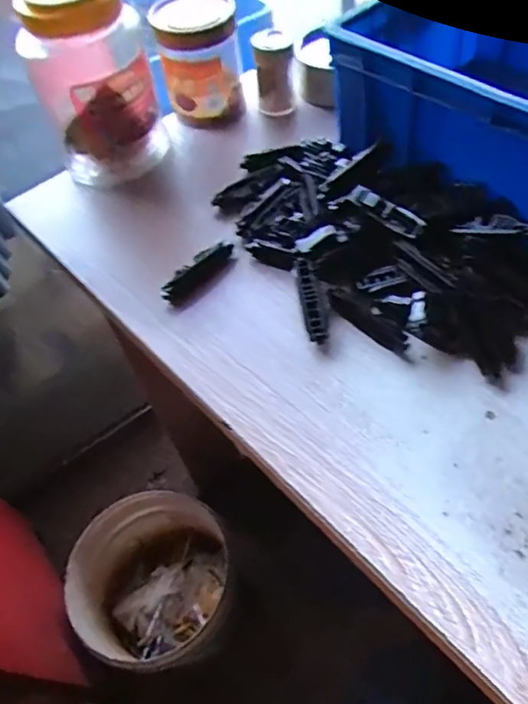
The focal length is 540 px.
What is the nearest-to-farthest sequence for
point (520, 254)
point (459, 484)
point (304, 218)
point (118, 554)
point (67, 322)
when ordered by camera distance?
point (459, 484) < point (520, 254) < point (304, 218) < point (118, 554) < point (67, 322)

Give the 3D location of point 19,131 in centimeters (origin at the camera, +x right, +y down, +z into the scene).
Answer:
(-47.5, -42.9, 109.2)

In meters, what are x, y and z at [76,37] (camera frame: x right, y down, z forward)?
(-0.181, -0.302, 0.541)

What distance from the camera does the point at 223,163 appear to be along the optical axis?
636 millimetres

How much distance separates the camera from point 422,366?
0.41 meters

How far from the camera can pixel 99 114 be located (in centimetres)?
52.5

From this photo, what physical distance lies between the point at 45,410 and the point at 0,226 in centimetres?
61.1

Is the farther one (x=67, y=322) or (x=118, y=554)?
(x=67, y=322)

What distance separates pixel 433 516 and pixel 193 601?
0.74 metres

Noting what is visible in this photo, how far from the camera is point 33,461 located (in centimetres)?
118.9

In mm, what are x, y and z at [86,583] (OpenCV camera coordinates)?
(-296, 388, 907)

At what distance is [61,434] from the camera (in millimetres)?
1225

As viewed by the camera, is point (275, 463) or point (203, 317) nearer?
point (275, 463)

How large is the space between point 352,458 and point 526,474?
0.12m

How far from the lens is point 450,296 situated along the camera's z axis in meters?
0.41

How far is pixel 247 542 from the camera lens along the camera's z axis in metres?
1.10

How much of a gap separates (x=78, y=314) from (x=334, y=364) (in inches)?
40.65

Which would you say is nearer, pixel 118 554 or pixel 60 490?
pixel 118 554

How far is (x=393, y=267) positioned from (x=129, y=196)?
306 mm

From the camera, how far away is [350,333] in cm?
43.4

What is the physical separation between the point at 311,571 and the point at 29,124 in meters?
1.06

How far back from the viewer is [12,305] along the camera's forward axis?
113.5 cm

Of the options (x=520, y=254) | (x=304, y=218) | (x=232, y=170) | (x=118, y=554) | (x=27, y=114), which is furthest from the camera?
(x=27, y=114)
